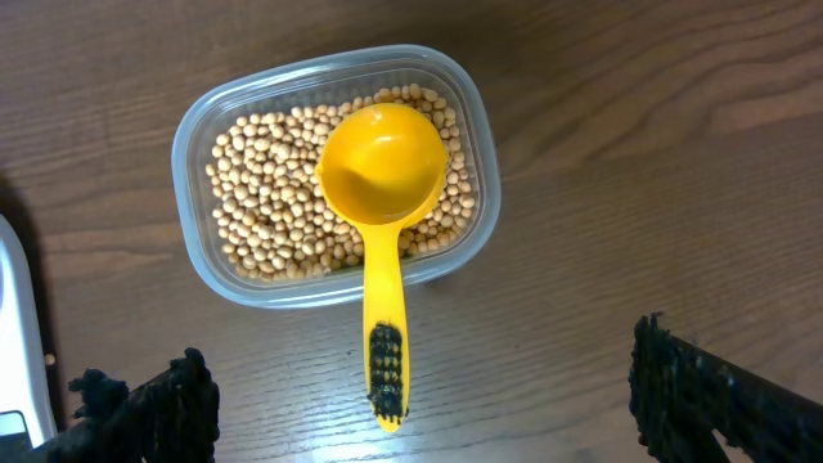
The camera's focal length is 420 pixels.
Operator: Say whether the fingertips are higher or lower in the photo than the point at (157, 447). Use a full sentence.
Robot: In the photo, the fingertips appear higher than the point at (157, 447).
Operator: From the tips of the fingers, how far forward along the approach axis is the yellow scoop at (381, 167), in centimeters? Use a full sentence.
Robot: The remaining forward travel before the fingers are even with the yellow scoop at (381, 167) is 14.4 centimeters.
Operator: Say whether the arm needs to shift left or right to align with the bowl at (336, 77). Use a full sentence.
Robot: In the photo, the bowl at (336, 77) is found to the left of the gripper.
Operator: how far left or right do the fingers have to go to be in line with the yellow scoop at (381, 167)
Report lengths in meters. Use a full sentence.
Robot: Measured left/right from the fingertips, the yellow scoop at (381, 167) sits 0.015 meters to the left.
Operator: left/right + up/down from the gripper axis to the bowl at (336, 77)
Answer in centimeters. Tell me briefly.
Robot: You'd move 3.8 centimeters to the left and 5.3 centimeters up.
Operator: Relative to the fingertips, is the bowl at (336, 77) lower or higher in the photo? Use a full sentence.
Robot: In the photo, the bowl at (336, 77) appears higher than the fingertips.
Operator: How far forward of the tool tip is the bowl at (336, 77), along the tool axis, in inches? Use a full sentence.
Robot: The fingertips would draw level with the bowl at (336, 77) after a forward move of 6.1 inches.
